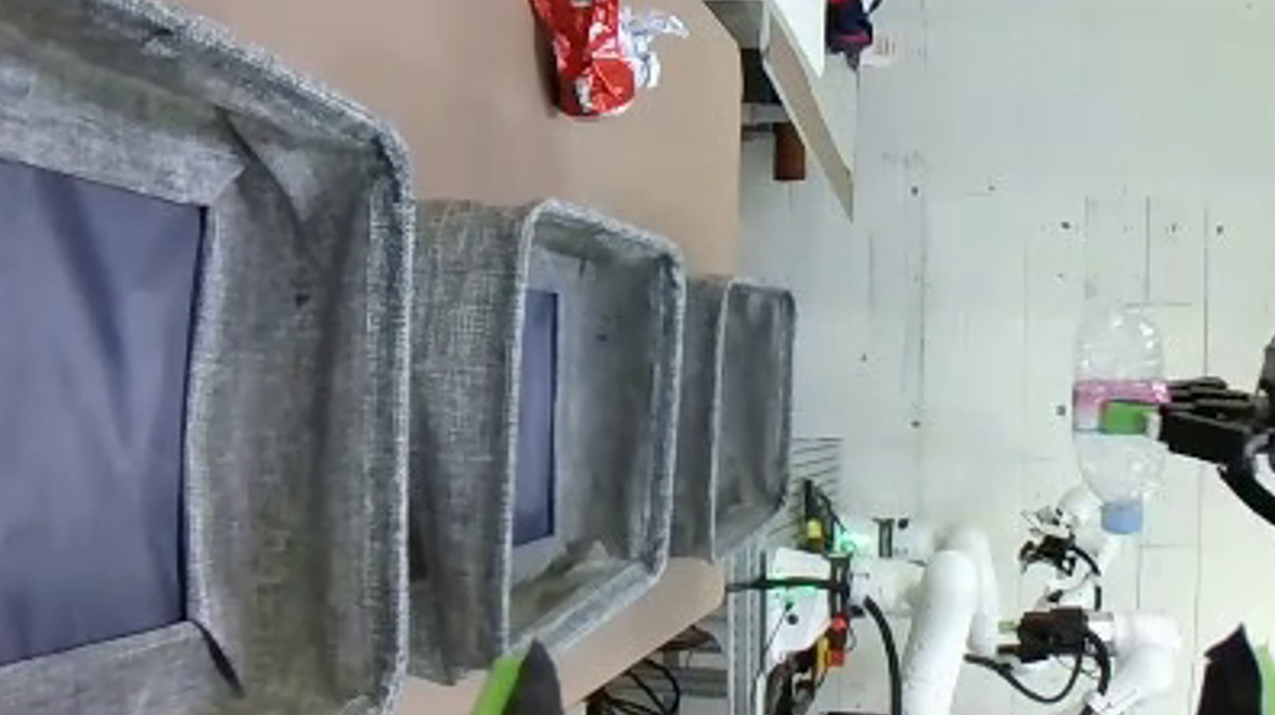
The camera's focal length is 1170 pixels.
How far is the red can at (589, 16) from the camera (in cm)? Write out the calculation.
Real size ≈ 4.9 cm
Edge pixels: (542, 23), (619, 13)
Size in pixels = √((619 - 542)² + (23 - 13)²) = 78 px
Distance = focal length × real size / size in pixels = 1170 × 4.9 / 78 = 73.5 cm
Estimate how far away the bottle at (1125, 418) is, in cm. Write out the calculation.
Real size ≈ 5.8 cm
Edge pixels: (1073, 418), (1157, 418)
Size in pixels = 1157 - 1073 = 84 px
Distance = focal length × real size / size in pixels = 1170 × 5.8 / 84 = 80.8 cm
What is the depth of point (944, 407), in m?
3.454
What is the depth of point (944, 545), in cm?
211.5
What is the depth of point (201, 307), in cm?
39.3
